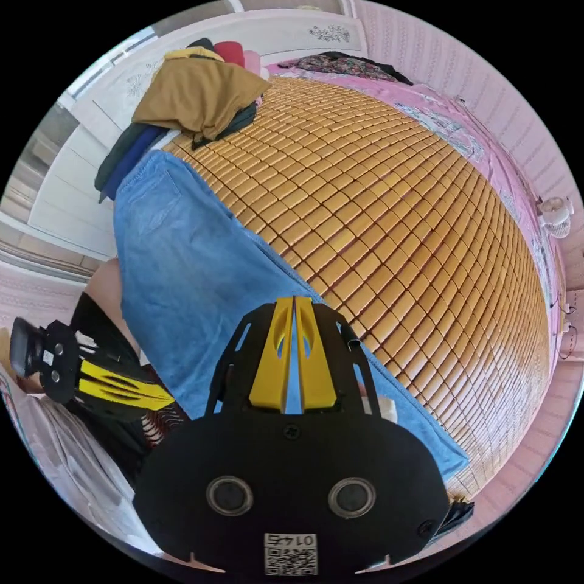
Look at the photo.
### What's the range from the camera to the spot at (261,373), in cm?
Around 6.8 centimetres.

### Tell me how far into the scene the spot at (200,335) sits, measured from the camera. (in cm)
Around 22.5 centimetres.

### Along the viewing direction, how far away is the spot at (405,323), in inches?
Around 8.4 inches.

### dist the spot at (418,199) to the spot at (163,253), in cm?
Around 47.4 centimetres.

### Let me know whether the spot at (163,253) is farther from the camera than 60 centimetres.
No.

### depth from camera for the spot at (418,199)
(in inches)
Around 9.3 inches.

